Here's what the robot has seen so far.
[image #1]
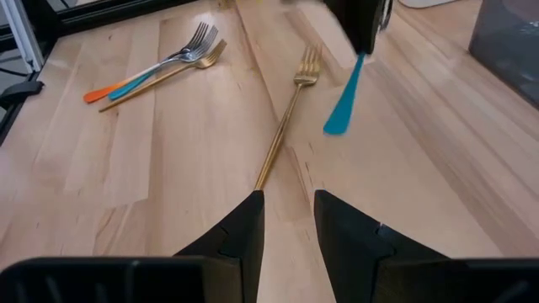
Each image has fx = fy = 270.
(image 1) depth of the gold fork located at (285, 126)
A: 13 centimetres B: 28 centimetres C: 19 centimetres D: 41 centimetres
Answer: B
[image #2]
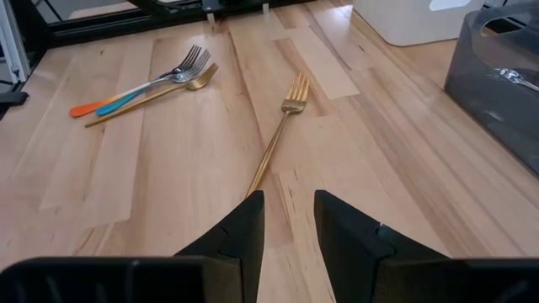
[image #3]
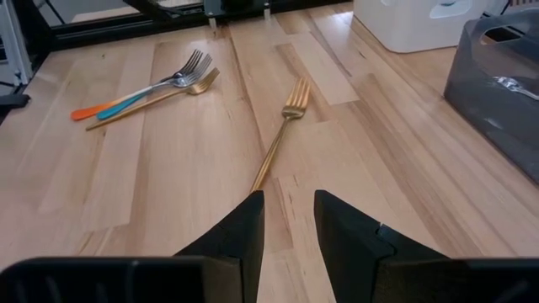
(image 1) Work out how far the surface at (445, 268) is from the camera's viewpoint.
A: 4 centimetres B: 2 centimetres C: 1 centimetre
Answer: A
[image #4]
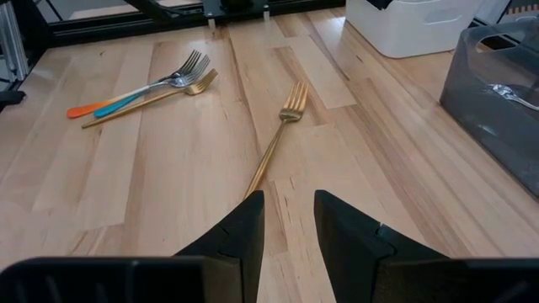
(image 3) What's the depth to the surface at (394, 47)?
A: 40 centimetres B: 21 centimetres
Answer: A
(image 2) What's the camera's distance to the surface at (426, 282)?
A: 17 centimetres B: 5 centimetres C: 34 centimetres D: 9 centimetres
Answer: B
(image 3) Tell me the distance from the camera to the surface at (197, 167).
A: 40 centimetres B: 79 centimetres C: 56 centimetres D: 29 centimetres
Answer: D
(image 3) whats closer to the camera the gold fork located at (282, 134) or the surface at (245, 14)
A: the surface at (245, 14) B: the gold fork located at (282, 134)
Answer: B
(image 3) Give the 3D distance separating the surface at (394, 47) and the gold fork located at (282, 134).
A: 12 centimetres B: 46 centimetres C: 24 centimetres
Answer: C
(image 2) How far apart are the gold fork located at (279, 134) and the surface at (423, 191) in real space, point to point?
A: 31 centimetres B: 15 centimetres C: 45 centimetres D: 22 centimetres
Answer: B
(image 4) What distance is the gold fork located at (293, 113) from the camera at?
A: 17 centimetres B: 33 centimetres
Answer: B
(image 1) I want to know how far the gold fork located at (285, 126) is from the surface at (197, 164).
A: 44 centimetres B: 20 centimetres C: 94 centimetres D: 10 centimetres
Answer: D
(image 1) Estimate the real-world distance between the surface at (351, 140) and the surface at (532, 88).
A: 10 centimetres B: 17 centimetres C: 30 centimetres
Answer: B
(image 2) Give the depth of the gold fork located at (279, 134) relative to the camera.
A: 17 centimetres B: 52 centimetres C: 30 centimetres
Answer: C
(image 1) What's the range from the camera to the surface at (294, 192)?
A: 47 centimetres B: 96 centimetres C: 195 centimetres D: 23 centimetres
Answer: D
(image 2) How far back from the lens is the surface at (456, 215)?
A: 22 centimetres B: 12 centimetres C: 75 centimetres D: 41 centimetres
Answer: A
